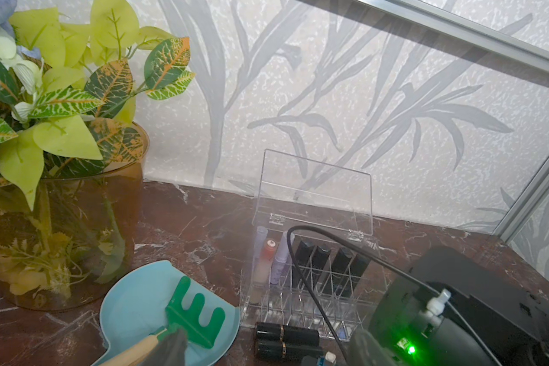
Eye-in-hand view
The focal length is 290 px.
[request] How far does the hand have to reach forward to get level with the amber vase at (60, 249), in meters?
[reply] Approximately 0.174 meters
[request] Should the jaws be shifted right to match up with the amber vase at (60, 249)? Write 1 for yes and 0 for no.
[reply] 0
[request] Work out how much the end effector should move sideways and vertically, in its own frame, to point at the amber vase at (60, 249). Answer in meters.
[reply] 0.209 meters to the left and 0.103 meters down
